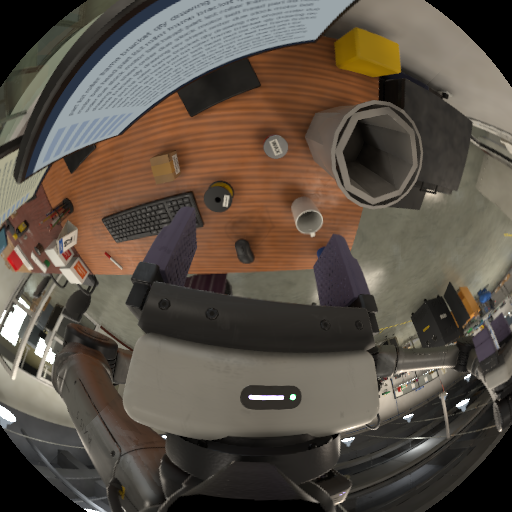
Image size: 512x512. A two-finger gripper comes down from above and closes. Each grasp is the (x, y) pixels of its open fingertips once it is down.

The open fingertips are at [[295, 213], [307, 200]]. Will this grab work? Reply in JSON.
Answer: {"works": false, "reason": "finger_hits_object"}

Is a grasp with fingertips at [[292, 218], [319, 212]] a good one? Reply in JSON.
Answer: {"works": false, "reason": "blocked"}

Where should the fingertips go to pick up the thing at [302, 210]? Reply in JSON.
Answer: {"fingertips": [[290, 213], [318, 206]]}

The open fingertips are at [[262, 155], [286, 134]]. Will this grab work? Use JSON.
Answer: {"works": true}

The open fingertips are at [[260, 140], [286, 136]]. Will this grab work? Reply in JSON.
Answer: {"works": true}

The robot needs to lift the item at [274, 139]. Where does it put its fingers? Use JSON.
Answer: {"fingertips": [[261, 153], [288, 138]]}

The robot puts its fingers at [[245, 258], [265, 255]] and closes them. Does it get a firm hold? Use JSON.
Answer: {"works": false, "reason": "finger_hits_object"}

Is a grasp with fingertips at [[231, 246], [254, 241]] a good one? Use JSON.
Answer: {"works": true}

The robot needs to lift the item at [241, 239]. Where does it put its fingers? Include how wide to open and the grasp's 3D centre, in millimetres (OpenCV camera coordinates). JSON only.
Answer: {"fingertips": [[234, 251], [255, 248]], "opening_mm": 77, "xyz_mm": [-41, -23, 676]}

